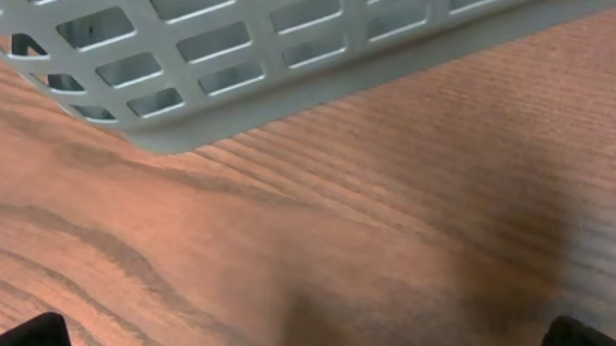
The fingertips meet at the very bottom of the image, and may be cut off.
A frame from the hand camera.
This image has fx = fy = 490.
Input: Give the distance from the end effector fingertips to the basket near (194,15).
Output: The Euclidean distance from the gripper fingertips to the basket is 115 millimetres.
